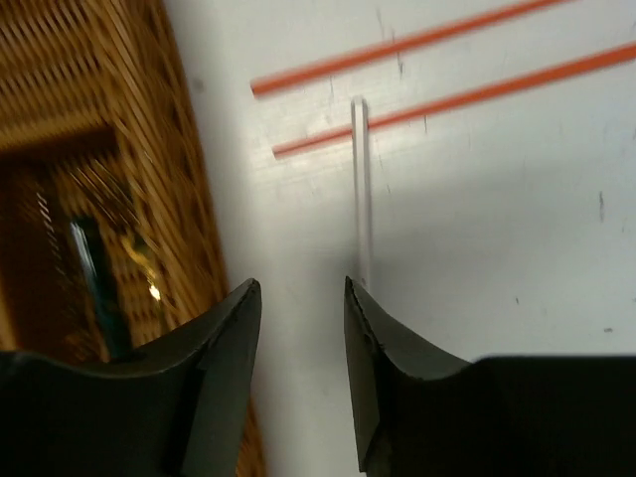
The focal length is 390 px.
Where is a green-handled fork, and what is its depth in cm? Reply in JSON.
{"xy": [93, 289], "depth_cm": 22.9}
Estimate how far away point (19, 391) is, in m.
0.033
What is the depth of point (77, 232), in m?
0.225
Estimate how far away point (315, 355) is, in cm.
23.6
